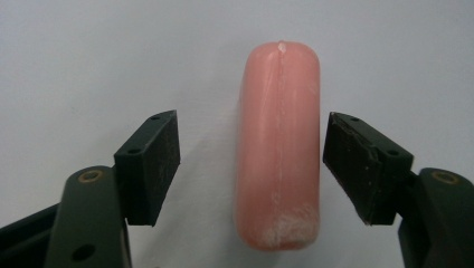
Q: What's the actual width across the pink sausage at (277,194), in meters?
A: The estimated width of the pink sausage at (277,194) is 0.029 m.
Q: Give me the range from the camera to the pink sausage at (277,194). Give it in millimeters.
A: Relative to the camera, the pink sausage at (277,194) sits at a depth of 82 mm.
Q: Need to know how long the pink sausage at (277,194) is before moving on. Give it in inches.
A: In real life, the pink sausage at (277,194) is about 2.9 in long.
